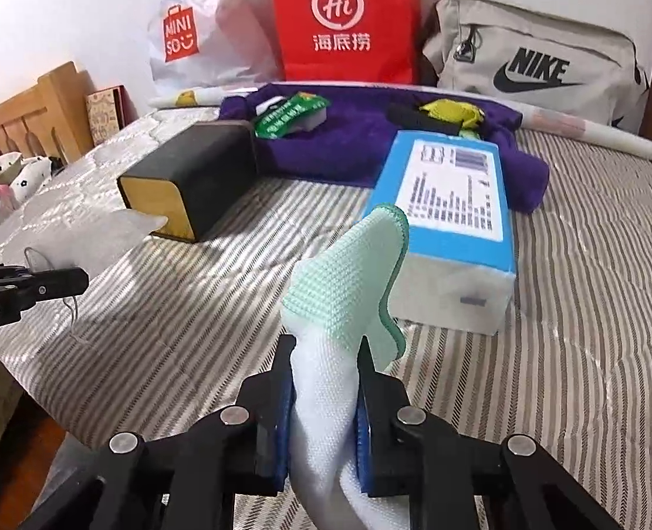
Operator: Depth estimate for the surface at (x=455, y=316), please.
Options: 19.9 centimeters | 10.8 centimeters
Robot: 19.9 centimeters
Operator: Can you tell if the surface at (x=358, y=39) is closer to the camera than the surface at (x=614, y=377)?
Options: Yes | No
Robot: No
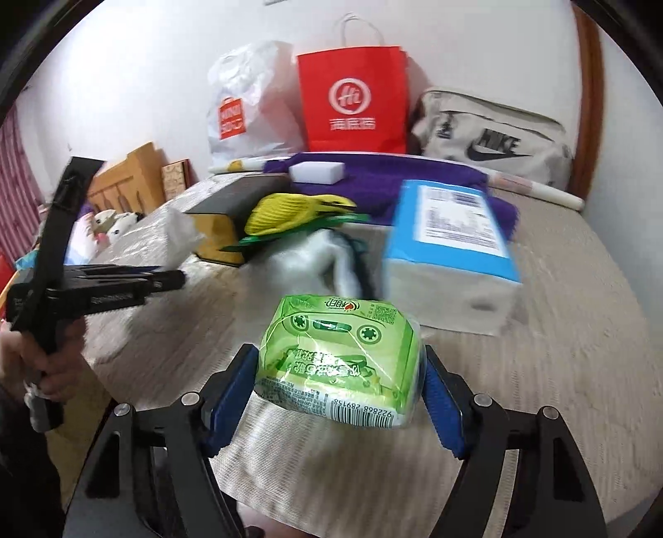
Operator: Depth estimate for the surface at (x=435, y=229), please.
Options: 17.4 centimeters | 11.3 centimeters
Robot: 17.4 centimeters
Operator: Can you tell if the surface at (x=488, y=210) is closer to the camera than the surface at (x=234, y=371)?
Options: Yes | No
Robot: No
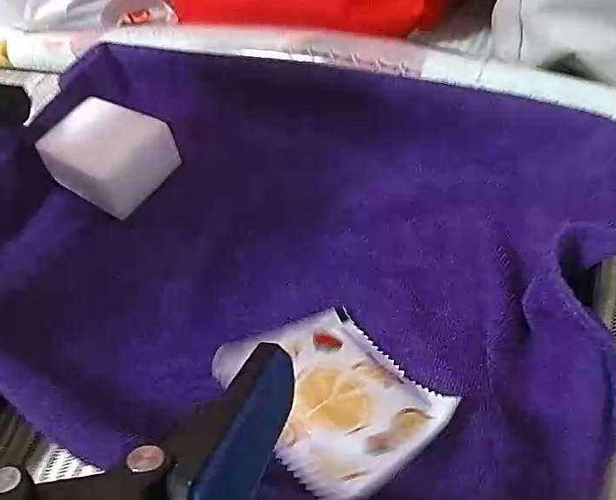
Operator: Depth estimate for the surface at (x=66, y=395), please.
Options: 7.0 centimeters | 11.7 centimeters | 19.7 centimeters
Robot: 19.7 centimeters
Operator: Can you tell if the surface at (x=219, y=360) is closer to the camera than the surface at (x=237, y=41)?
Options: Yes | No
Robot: Yes
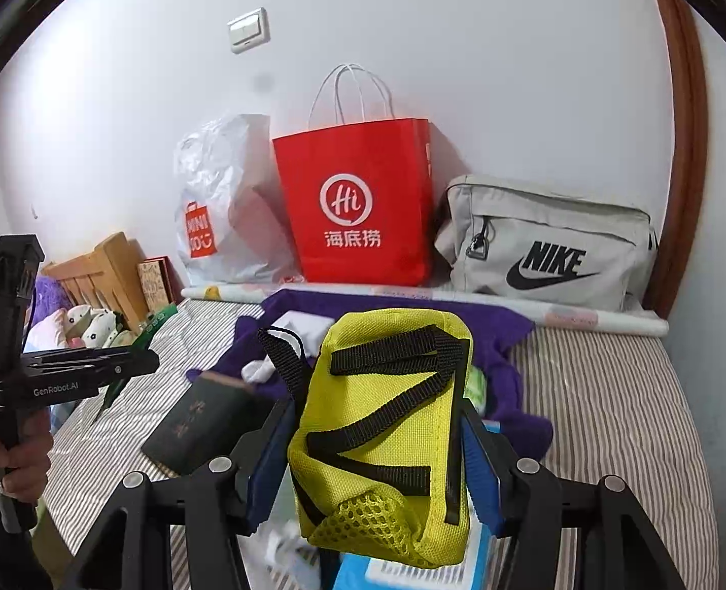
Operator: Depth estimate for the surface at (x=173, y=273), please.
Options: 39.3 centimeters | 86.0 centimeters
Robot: 86.0 centimeters
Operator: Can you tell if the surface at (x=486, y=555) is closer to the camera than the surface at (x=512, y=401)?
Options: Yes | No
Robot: Yes
